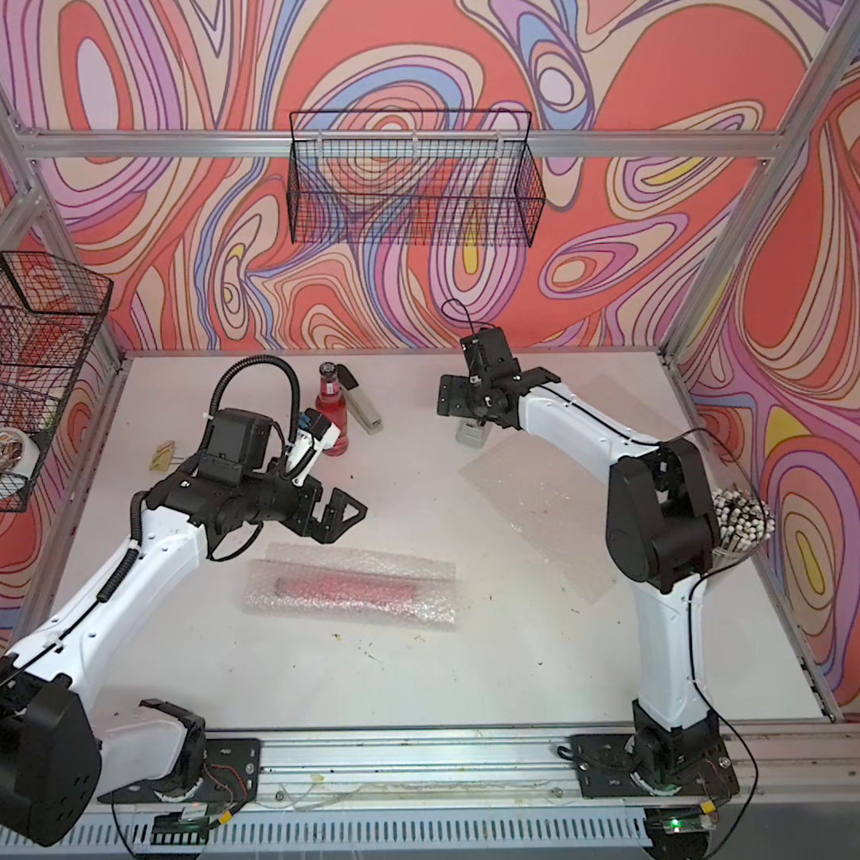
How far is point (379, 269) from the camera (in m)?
1.126
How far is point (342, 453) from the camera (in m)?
1.070
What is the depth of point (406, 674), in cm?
83.1
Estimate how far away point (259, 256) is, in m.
1.091
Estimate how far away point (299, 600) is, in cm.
83.5
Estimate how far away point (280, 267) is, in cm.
111.2
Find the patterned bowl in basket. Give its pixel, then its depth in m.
(0, 460), 0.732 m
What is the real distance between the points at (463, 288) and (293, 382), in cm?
59.8
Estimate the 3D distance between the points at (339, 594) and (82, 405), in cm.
66.6
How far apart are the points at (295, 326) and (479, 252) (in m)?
0.401
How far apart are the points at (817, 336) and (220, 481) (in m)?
0.874
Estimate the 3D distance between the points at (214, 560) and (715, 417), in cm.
97.7
